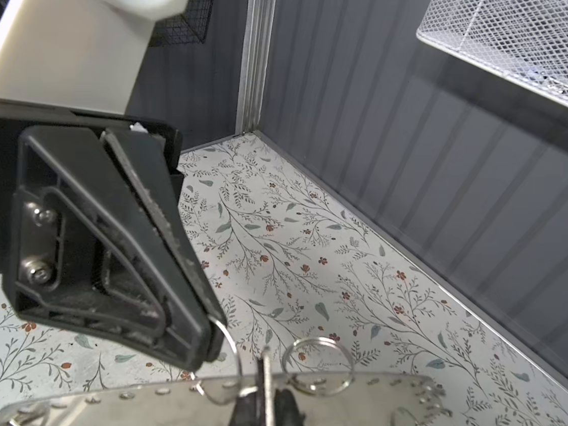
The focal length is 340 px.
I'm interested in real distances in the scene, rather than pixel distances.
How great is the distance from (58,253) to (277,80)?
80.2cm

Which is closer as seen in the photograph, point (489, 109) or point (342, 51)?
point (489, 109)

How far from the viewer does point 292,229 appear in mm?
668

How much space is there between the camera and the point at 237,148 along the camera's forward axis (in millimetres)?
836

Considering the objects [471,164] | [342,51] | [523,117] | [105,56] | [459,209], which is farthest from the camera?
[342,51]

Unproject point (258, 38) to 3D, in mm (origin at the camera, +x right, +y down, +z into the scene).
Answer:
(-63, -389, 811)

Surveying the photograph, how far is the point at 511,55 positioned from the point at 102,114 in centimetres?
43.4

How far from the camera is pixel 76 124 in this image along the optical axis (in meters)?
0.113

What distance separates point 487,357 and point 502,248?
16.5 centimetres

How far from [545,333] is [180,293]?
0.682 m

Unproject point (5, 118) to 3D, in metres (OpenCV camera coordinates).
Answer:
(-0.082, -0.026, 0.096)

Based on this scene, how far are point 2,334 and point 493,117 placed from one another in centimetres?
74.7

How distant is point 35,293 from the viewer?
0.365 ft

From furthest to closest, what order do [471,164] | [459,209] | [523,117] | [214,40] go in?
[214,40] > [459,209] > [471,164] > [523,117]

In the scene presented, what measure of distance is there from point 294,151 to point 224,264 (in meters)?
0.405

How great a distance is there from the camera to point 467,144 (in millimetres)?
567

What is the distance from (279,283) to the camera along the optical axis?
57.0 cm

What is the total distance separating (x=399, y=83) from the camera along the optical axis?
2.026 ft

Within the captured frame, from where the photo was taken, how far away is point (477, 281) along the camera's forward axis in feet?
2.065

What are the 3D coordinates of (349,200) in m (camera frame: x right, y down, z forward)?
(0.148, -0.027, 0.796)

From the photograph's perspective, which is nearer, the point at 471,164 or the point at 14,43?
the point at 14,43

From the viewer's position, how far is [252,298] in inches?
21.31

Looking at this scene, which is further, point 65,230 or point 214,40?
point 214,40
